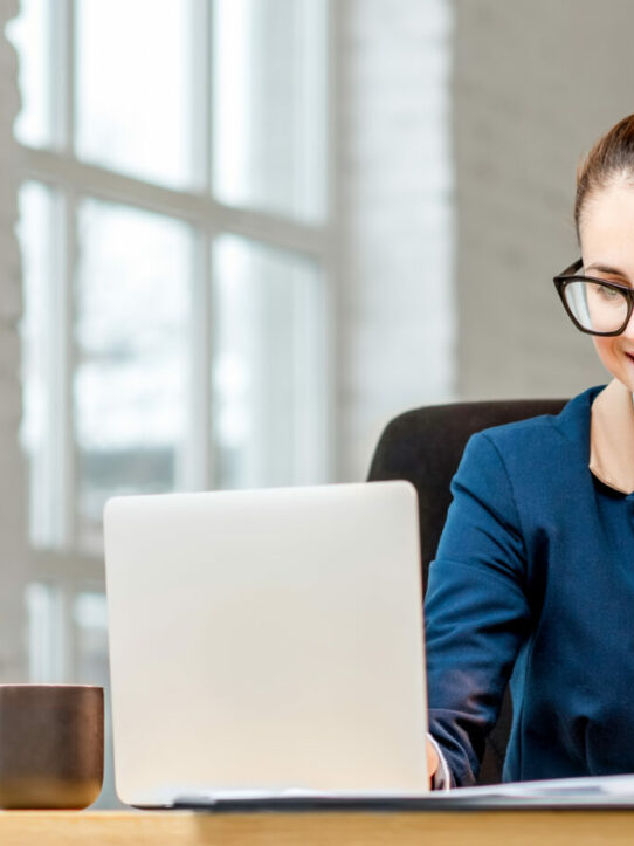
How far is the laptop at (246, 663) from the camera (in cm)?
216.2
